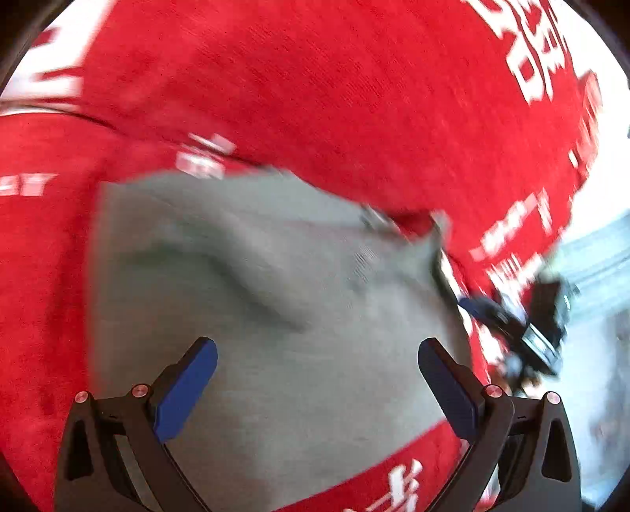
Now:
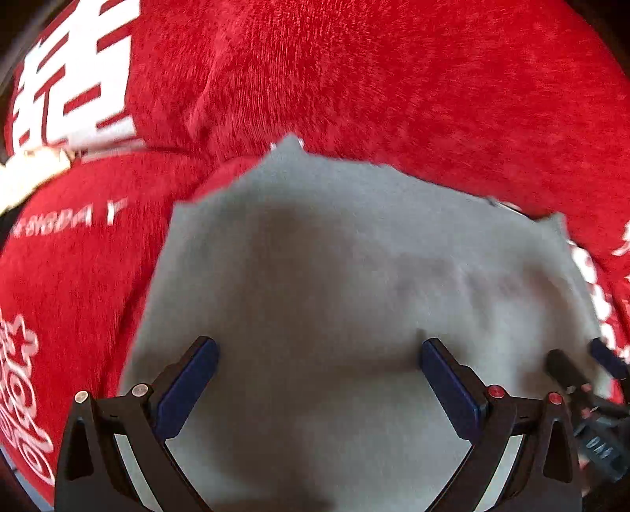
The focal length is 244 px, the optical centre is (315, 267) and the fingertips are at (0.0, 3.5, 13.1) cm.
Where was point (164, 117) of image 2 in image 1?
[106, 87]
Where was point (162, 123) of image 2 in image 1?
[101, 92]
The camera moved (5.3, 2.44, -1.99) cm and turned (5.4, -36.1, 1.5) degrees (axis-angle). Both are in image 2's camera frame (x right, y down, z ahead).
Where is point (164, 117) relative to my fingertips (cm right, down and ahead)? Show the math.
Same point in image 1: (106, 87)
Lens distortion: too large to triangulate
Estimated depth: about 16.6 cm
Right of the camera: about -14.4 cm
Down from the camera: about -14.4 cm
From the fingertips = (right, down, depth) - fingertips = (-14.4, -14.4, 16.6) - (0.0, 3.5, 13.1) = (-14.4, -17.9, 3.5) cm
Between the fingers? no
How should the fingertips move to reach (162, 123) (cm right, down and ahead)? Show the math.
Same point in image 1: (101, 92)
Lens distortion: too large to triangulate
Estimated depth: about 17.3 cm
Right of the camera: about -15.1 cm
Down from the camera: about -14.3 cm
From the fingertips = (right, down, depth) - fingertips = (-15.1, -14.3, 17.3) - (0.0, 3.5, 13.1) = (-15.1, -17.8, 4.2) cm
Between the fingers? no
